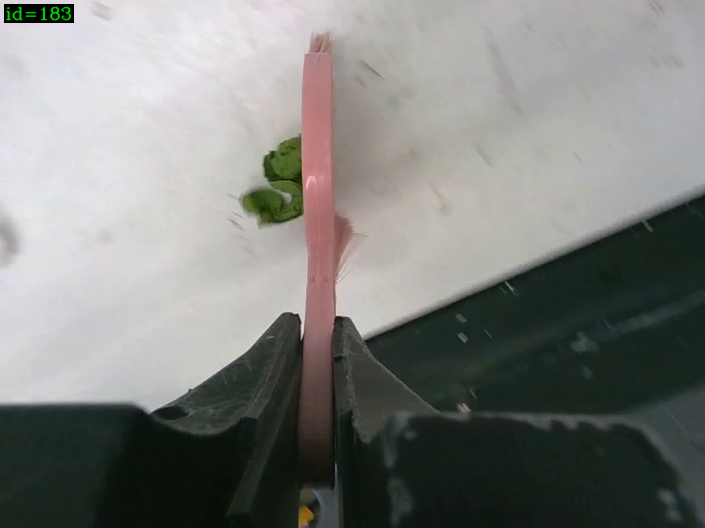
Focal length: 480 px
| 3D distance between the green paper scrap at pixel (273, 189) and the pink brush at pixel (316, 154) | 15.5 cm |
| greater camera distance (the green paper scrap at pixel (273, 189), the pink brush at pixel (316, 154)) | the green paper scrap |
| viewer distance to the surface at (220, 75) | 25.7 cm |
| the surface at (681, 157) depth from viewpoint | 27.6 cm |
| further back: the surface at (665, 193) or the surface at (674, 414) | the surface at (674, 414) |
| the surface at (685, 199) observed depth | 28.6 cm |
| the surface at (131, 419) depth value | 3.7 cm |
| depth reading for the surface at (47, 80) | 25.7 cm |
